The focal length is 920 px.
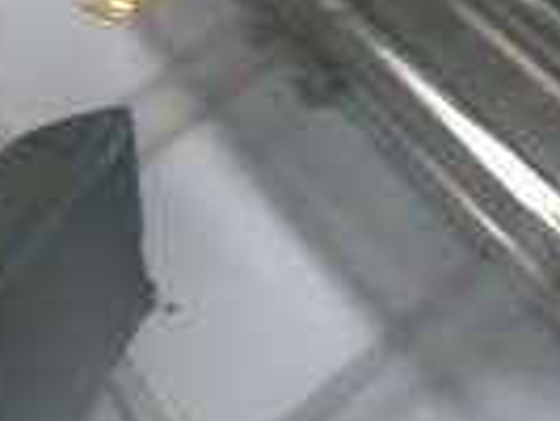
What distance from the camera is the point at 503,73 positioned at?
0.144 m

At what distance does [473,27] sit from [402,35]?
14 mm

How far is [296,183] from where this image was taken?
25.7cm

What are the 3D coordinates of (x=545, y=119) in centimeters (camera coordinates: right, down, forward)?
(4.1, -1.4, 13.8)

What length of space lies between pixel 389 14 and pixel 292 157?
0.342ft

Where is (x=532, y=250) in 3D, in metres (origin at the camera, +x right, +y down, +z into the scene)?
(0.040, 0.006, 0.142)

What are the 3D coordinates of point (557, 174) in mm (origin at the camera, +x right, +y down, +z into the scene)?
(43, -5, 137)

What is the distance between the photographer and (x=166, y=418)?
143 mm

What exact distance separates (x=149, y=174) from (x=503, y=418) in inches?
4.73

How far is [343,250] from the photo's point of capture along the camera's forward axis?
24.5 cm

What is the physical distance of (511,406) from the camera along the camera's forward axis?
216mm

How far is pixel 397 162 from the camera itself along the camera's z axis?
9.71 inches

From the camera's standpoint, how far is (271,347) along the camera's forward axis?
0.239 metres

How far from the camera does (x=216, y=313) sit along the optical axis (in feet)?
0.808

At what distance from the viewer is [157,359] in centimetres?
24.5
